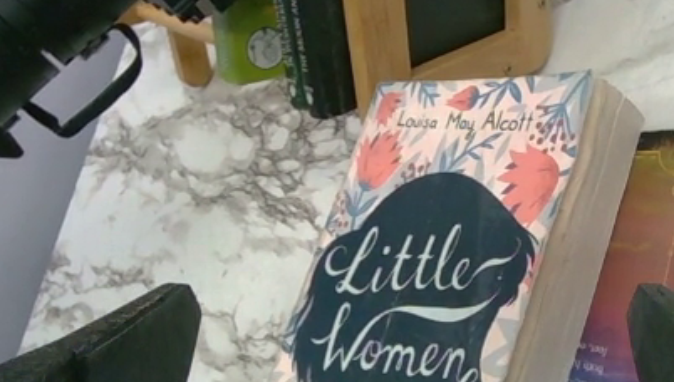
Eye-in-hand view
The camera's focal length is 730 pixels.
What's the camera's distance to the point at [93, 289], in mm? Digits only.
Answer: 717
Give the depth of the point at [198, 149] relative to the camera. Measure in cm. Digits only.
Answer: 68.3
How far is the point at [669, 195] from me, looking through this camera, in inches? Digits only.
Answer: 9.3
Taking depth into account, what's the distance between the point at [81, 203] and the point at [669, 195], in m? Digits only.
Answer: 0.662
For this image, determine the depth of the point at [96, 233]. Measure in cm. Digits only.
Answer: 74.8
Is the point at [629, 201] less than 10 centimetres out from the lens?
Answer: nope
